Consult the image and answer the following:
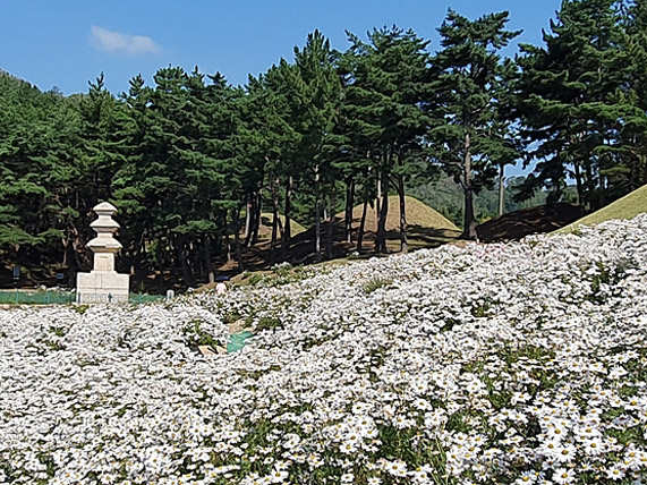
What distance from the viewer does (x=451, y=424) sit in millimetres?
4561

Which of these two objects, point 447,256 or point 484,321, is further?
point 447,256

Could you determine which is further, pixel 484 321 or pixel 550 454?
pixel 484 321

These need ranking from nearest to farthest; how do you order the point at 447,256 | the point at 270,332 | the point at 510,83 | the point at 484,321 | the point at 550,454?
the point at 550,454 → the point at 484,321 → the point at 270,332 → the point at 447,256 → the point at 510,83

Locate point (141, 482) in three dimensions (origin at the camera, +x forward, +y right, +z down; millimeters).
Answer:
(4311, -1068, 1395)

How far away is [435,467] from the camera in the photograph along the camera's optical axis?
13.3 ft

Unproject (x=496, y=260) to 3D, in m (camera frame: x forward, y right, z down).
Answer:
(11.57, 2.65, 0.27)

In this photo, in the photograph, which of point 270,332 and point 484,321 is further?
point 270,332

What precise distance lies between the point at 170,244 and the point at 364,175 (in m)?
14.6

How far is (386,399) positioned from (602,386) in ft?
4.25

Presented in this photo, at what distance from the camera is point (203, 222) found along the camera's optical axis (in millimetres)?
35335

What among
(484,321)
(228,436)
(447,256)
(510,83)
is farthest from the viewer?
(510,83)

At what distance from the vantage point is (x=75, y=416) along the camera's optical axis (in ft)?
19.5

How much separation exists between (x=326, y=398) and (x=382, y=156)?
3296 cm

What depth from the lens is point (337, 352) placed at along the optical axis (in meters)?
6.67

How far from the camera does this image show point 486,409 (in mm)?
4497

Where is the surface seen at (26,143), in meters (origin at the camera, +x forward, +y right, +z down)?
(38.83, -15.84, -5.28)

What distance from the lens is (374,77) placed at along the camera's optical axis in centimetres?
3466

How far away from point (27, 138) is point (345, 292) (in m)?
32.4

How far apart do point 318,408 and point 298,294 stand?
317 inches

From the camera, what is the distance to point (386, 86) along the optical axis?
34.6m

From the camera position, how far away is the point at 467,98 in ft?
113

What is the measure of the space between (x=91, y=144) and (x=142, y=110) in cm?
368
